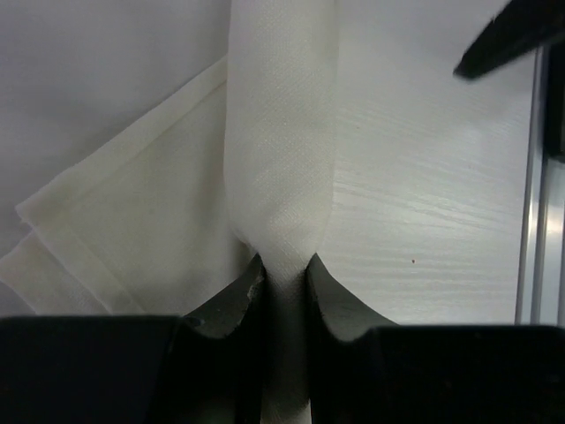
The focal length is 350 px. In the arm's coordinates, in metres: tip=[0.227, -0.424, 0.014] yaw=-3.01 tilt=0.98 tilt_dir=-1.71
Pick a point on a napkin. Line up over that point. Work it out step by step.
Napkin: at (282, 150)
Spot straight below the gripper: (276, 255)
Gap right in the image: about -0.010 m
Gap up in the image: about 0.041 m
Image right, in the arm's axes = (cos(yaw), sin(yaw)) = (cos(-3.01), sin(-3.01)) = (-0.991, -0.131)
Image up, in the arm's axes = (-sin(yaw), cos(yaw)) = (0.131, -0.991)
Move = gap right * image right + gap up * image up = -0.010 * (-0.991, -0.131) + 0.041 * (0.131, -0.991) = (0.015, -0.039) m
Goal = tip + move = (0.227, -0.424) + (0.015, -0.039) = (0.242, -0.463) m
Length of the move = sqrt(0.015^2 + (-0.039)^2) = 0.042 m
Lined up before moving (within 0.02 m)? 0.042 >= 0.02, so no
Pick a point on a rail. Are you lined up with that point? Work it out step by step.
Rail: at (538, 222)
Spot straight below the gripper: (276, 255)
Gap right in the image: about 0.194 m
Gap up in the image: about 0.016 m
Image right, in the arm's axes = (cos(yaw), sin(yaw)) = (cos(-3.01), sin(-3.01)) = (-0.991, -0.131)
Image up, in the arm's axes = (-sin(yaw), cos(yaw)) = (0.131, -0.991)
Move = gap right * image right + gap up * image up = 0.194 * (-0.991, -0.131) + 0.016 * (0.131, -0.991) = (-0.190, -0.041) m
Goal = tip + move = (0.227, -0.424) + (-0.190, -0.041) = (0.037, -0.465) m
Length of the move = sqrt((-0.190)^2 + (-0.041)^2) = 0.194 m
Lined up (within 0.02 m)? 0.194 >= 0.02, so no
